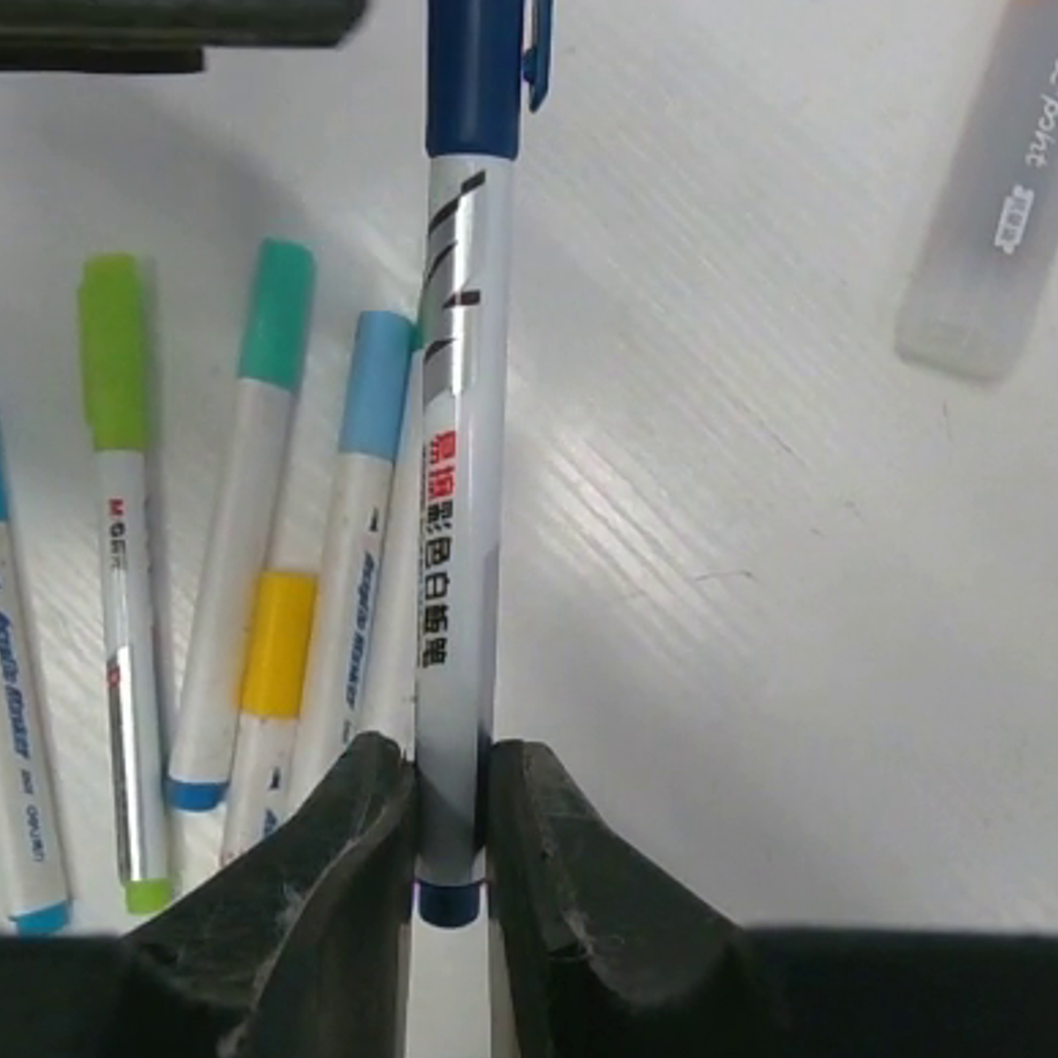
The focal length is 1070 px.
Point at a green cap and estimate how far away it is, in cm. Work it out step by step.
Position in the image: (274, 350)
Endpoints: (268, 382), (290, 244)
Apparent span = sqrt((290 - 268)**2 + (382 - 244)**2) = 140 px
True span ~ 3.0 cm
Depth = focal length * true span / apparent span = 1070 * 3.0 / 140 = 22.9 cm
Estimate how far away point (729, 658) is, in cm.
22.6
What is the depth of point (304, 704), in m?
0.226
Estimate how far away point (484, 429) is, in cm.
12.8
